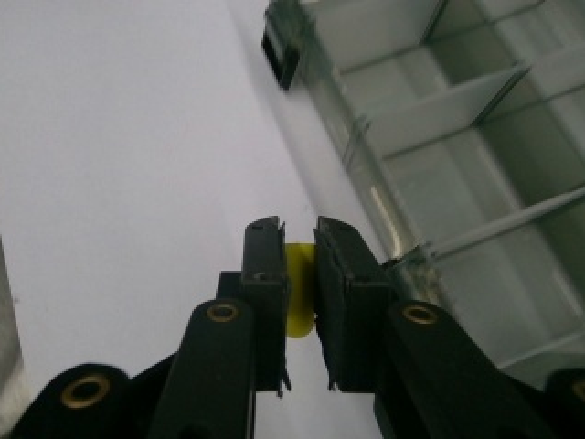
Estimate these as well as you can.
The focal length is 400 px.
<question>What's the camera depth reading for the spot at column 527, row 127, in millimetres?</question>
<answer>~159 millimeters.</answer>
<question>What's the camera depth reading for the spot at column 542, row 308, in millimetres?</question>
<answer>~165 millimeters.</answer>
<question>What's the camera depth reading for the spot at column 267, row 214, in millimetres?</question>
<answer>~174 millimeters.</answer>
<question>What's the camera depth reading for the spot at column 77, row 251, in millimetres?</question>
<answer>~166 millimeters.</answer>
<question>What's the camera depth reading for the spot at column 386, row 233, in millimetres?</question>
<answer>~165 millimeters.</answer>
